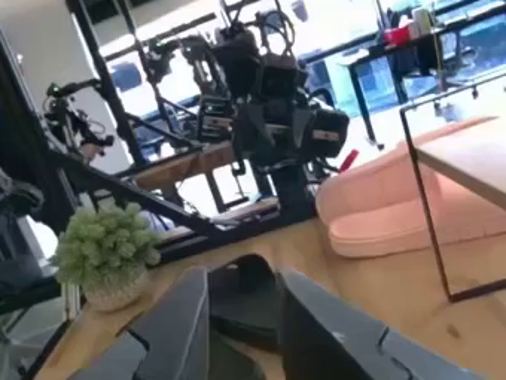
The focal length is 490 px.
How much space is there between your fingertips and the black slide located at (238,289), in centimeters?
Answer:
Straight-line range from the fingertips to the black slide located at (238,289): 43.5 centimeters.
